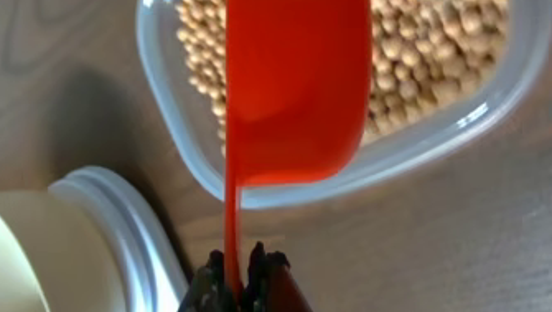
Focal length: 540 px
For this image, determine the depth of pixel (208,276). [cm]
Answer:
9.2 centimeters
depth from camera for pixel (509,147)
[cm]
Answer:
22.4 centimeters
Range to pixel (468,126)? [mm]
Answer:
160 millimeters
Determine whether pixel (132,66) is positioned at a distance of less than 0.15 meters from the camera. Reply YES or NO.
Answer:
NO
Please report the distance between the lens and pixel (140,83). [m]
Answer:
0.365 meters
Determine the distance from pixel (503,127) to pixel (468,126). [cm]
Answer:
7.3 centimeters
